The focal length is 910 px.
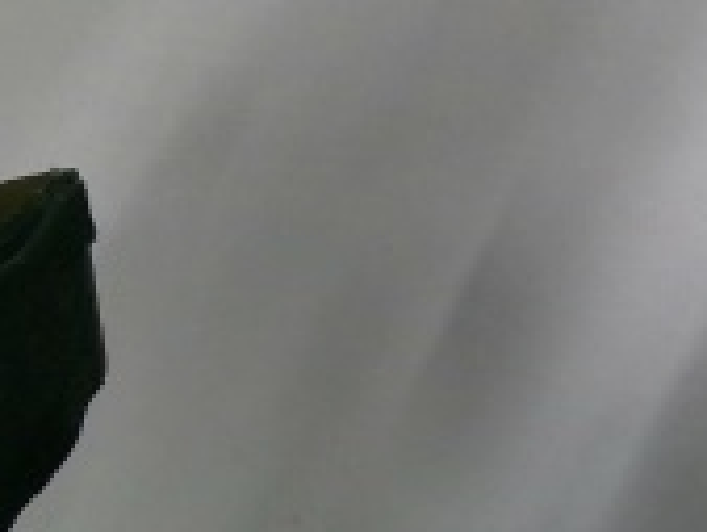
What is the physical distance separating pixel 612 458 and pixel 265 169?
0.07m

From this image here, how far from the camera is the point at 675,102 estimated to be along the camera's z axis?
0.13 m

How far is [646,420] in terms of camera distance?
0.420ft

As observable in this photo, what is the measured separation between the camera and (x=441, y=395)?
0.445 ft

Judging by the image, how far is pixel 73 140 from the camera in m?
0.16

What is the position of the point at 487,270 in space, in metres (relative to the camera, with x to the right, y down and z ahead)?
(0.021, 0.001, 0.136)

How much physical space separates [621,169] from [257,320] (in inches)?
2.38

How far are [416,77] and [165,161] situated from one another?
43 mm

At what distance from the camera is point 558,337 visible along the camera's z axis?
13.3 centimetres

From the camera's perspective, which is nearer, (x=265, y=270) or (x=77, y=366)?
(x=77, y=366)

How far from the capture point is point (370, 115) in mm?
144

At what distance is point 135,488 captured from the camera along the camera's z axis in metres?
0.14

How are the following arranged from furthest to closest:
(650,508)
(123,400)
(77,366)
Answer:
1. (123,400)
2. (650,508)
3. (77,366)

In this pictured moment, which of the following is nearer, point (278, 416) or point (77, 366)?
point (77, 366)

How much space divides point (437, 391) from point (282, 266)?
0.102ft

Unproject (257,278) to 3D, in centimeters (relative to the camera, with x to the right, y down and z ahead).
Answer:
(-1.4, 0.2, 14.5)

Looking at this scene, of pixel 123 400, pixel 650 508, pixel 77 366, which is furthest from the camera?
pixel 123 400

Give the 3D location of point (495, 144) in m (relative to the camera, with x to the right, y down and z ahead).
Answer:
(0.022, -0.019, 0.139)

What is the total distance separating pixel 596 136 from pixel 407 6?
1.48 inches

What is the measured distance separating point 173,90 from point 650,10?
0.08 metres

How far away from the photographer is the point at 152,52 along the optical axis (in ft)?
0.51

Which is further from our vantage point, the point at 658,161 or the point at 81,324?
the point at 658,161

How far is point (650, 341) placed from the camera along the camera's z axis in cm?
12.9
